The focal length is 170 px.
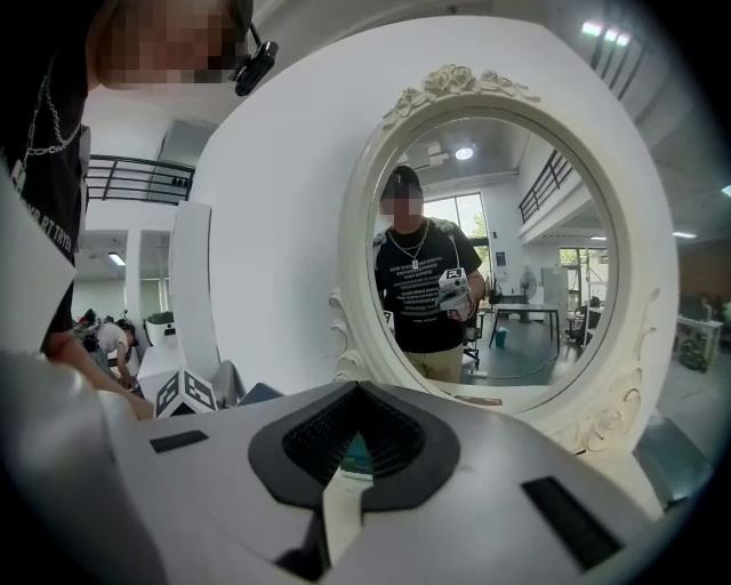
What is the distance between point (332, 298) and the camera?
0.349m

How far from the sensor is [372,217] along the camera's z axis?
31.9 centimetres

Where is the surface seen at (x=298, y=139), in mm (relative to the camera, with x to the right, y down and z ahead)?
(-199, -505, 427)

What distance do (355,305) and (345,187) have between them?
261 millimetres

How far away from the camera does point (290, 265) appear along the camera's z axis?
0.465 metres

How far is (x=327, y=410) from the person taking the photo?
75 millimetres

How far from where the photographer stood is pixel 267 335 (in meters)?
0.575

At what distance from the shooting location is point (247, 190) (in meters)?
0.620

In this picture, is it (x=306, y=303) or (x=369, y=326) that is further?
(x=306, y=303)

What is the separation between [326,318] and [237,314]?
603 millimetres

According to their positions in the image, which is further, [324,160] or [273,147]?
[273,147]

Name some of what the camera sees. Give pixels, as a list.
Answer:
- mirror (503, 240)

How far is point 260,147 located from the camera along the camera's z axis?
0.564 meters

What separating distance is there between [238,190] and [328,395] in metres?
1.028

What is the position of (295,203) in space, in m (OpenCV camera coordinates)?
(-0.184, -0.262, 0.439)

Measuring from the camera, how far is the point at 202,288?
96.5 centimetres

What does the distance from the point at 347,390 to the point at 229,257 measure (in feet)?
3.155

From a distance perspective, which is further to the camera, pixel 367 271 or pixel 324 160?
pixel 324 160
